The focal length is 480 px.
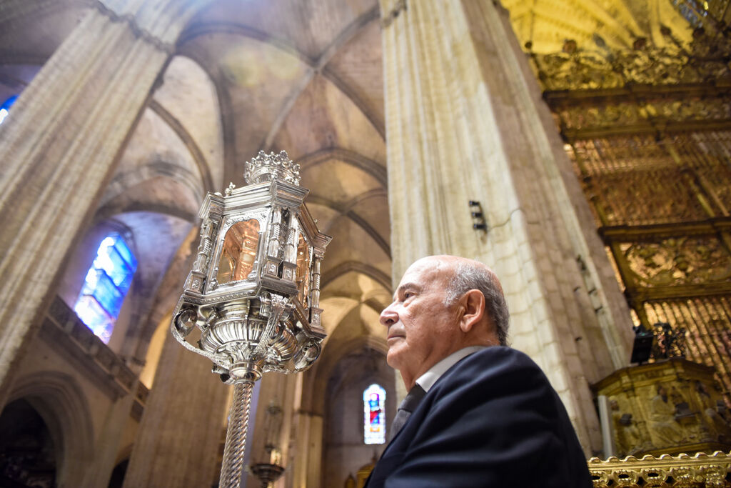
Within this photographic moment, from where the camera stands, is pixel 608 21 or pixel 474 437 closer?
pixel 474 437

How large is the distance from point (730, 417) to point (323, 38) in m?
11.4

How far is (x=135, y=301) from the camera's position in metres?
14.8

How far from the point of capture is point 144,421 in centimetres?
869

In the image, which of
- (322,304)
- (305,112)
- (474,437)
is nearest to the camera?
(474,437)

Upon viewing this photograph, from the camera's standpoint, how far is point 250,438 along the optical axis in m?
11.3

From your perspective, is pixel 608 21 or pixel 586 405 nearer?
pixel 586 405

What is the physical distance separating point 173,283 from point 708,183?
47.4 ft

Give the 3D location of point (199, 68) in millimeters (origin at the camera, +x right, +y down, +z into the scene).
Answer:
(-4207, -4452, 12219)

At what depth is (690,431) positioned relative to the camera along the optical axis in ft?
8.78

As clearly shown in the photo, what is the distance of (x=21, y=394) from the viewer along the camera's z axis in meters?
9.09

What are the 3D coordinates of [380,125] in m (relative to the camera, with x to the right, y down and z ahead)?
(0.39, -3.13, 12.74)

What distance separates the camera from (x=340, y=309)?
1830 centimetres

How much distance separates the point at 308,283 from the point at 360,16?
10169 mm

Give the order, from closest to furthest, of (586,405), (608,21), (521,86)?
(586,405) < (521,86) < (608,21)

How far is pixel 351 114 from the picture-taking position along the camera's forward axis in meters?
13.1

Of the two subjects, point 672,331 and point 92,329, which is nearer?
point 672,331

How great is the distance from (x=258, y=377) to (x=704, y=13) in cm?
963

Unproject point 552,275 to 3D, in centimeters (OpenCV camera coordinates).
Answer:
(127, 21, 326)

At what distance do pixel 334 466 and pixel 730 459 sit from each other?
19.0m

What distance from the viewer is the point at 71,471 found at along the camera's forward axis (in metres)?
10.3

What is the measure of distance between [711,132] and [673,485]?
5.68 m

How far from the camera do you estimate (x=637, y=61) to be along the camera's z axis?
9297 millimetres
